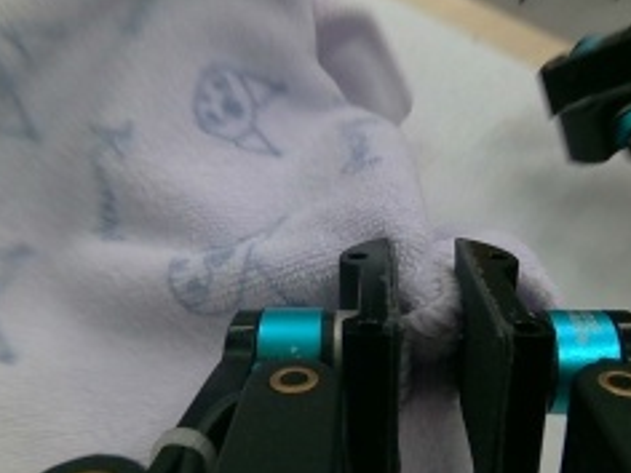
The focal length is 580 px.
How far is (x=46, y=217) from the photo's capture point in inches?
6.43

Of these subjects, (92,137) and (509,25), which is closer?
(92,137)

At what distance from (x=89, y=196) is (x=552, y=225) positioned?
177 millimetres

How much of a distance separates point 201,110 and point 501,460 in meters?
0.149

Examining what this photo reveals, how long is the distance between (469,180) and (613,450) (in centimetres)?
20.5

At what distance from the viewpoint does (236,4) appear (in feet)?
0.691

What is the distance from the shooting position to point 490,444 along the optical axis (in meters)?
0.079

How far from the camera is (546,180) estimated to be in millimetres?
261

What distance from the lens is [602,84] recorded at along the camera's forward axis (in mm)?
231

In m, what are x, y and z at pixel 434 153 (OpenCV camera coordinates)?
(0.054, -0.037, 0.262)

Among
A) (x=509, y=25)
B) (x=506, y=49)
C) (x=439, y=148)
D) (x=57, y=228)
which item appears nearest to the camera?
(x=57, y=228)

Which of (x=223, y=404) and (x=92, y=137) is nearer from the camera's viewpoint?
(x=223, y=404)

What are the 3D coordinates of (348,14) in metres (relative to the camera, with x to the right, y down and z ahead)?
(0.015, -0.092, 0.245)

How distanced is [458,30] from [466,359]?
1.023 ft

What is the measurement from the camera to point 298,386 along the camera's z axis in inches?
2.67

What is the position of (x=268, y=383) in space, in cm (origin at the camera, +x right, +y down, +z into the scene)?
(-0.5, 1.7, 6.9)

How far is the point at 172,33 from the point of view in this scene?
0.199 metres

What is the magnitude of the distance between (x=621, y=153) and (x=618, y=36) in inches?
3.25

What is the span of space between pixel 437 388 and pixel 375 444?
2.7 centimetres

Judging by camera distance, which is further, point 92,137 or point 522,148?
point 522,148

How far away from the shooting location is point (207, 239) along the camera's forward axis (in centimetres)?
16.4

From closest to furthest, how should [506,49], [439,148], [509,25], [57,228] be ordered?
[57,228] → [439,148] → [506,49] → [509,25]

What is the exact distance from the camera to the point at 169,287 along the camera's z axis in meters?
0.143
